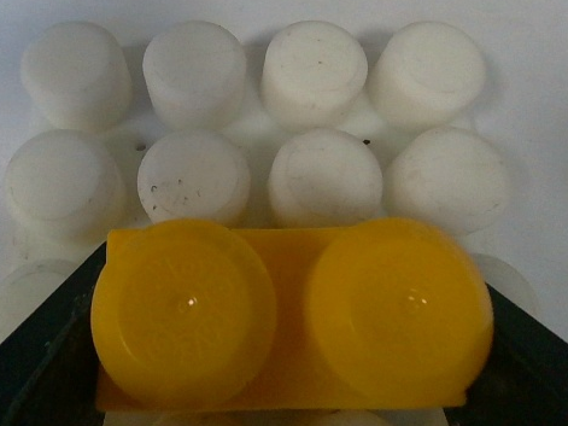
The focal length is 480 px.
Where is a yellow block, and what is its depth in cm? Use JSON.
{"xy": [366, 315], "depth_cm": 6.3}
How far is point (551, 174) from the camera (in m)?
0.132
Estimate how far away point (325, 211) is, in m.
0.102
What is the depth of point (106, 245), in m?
0.078
